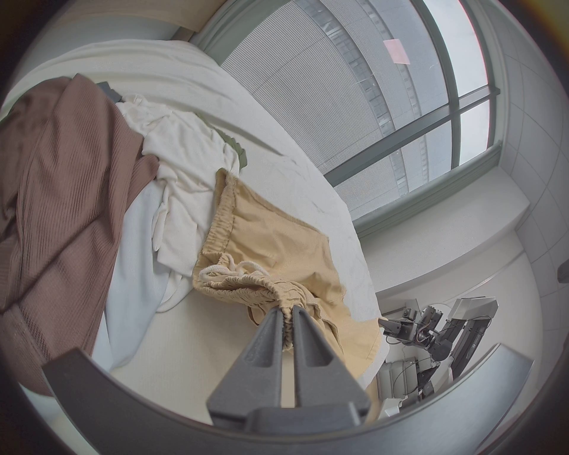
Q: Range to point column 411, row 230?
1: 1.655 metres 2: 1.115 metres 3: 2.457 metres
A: 1: 1.655 metres
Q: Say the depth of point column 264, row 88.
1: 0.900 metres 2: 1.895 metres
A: 1: 0.900 metres
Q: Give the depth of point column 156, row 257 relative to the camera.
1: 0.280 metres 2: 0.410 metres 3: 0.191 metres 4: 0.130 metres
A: 4: 0.130 metres
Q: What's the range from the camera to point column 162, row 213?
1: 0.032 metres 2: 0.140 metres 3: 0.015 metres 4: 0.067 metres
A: 2: 0.140 metres
